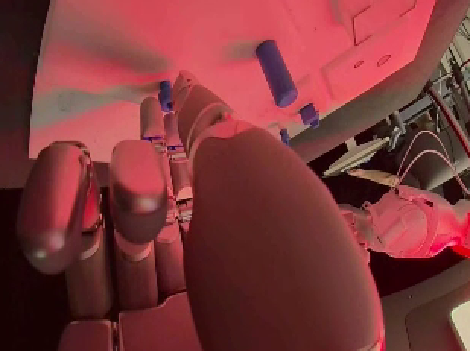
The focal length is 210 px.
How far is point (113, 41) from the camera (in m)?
0.10
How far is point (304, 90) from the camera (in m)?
0.23
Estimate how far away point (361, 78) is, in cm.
23.9
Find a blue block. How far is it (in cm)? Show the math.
Location: (282, 87)
Edges: (263, 43), (289, 103)
Apparent size = sqrt((289 - 263)^2 + (103 - 43)^2) = 65 px
Real size ≈ 4.0 cm
Distance from the camera = focal length * real size / apparent size = 210 * 4.0 / 65 = 12.9 cm
